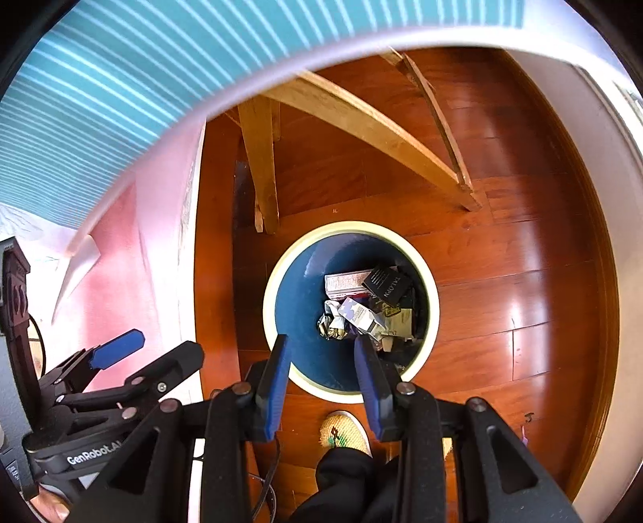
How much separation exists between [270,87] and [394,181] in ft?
1.46

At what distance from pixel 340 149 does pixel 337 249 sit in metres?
0.37

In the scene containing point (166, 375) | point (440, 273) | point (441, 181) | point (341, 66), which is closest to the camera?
point (166, 375)

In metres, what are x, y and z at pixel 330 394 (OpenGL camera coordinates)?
(0.011, -0.155, -0.298)

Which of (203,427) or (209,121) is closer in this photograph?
(203,427)

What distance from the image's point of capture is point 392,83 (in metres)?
0.57

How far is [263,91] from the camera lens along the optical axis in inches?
6.53

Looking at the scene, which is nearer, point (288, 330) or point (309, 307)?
point (288, 330)

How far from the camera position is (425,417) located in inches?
2.44

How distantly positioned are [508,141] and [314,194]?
563mm

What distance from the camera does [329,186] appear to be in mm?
603

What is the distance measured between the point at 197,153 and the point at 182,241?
19.5 centimetres

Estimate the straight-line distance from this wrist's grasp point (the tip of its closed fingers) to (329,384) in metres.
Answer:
0.23

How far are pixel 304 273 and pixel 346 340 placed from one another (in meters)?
0.17

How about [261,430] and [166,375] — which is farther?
[166,375]

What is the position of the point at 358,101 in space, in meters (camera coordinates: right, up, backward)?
(0.036, 0.175, -0.199)

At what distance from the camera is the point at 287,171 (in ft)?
2.15

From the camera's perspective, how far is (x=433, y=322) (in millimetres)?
265

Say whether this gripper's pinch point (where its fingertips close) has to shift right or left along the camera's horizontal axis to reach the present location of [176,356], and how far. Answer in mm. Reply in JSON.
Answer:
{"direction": "left", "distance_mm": 78}

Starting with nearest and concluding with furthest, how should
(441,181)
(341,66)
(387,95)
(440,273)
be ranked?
(441,181), (440,273), (387,95), (341,66)

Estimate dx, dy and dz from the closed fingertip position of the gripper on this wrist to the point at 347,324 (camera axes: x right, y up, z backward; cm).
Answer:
(4.7, -5.2, -32.7)

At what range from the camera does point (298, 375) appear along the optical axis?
1.051 ft

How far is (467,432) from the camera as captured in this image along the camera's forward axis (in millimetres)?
57

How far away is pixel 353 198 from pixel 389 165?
129 millimetres

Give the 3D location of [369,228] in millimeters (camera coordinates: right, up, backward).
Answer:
(63, 64, -315)

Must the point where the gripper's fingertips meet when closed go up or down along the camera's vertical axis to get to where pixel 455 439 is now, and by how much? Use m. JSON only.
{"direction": "down", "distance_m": 0.021}

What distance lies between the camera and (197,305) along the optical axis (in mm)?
404
